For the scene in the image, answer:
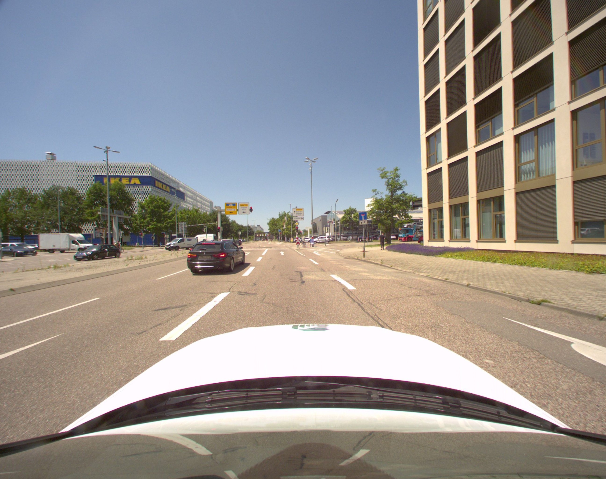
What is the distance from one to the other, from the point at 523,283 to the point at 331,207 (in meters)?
49.7

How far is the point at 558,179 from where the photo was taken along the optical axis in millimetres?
12019

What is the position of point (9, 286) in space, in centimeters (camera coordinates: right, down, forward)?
(-1009, 163, 768)

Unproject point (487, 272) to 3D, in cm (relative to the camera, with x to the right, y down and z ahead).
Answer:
(706, 133, 886)

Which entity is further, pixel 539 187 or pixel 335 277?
pixel 539 187

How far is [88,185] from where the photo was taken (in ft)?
252

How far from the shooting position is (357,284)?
7.39 m

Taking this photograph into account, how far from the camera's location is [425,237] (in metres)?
22.8

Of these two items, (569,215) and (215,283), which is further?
(569,215)

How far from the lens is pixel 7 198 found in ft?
201

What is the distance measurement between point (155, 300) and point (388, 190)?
32.8 metres

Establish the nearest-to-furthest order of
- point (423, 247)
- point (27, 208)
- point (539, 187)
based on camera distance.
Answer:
1. point (539, 187)
2. point (423, 247)
3. point (27, 208)

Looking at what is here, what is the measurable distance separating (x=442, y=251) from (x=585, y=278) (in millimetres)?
9112

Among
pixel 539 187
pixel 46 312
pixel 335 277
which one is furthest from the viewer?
pixel 539 187

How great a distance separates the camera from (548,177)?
12543 mm

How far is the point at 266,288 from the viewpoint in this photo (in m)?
7.07

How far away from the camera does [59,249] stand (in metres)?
36.9

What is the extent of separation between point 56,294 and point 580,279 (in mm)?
16181

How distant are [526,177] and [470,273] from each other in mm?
10084

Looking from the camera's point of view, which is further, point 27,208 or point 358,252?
point 27,208

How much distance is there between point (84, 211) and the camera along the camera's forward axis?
63937 mm

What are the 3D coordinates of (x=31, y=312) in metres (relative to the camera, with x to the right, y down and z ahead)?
(-6.31, 1.68, 5.19)

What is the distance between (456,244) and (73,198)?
3568 inches
